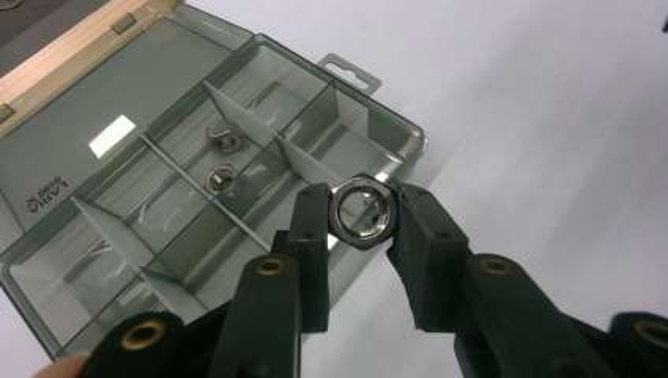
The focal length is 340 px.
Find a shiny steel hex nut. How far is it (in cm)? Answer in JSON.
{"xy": [369, 185], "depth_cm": 8.9}
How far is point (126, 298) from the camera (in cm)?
16.2
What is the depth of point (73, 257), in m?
0.208
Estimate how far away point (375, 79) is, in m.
0.208
